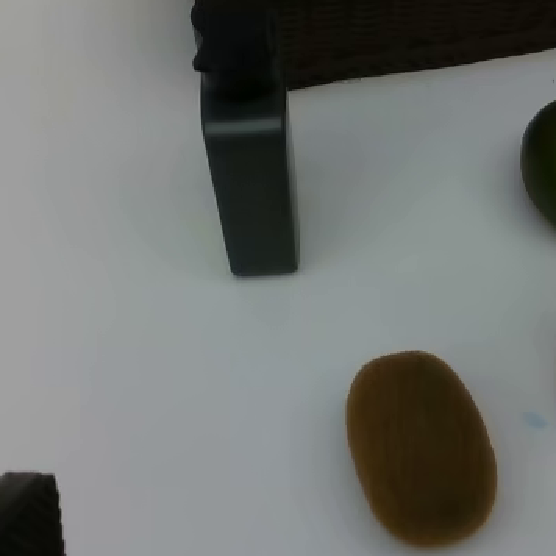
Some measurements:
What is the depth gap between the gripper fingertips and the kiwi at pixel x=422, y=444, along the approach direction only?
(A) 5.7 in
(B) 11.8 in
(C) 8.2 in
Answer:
(C) 8.2 in
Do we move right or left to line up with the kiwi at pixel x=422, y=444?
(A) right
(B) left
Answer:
(A) right
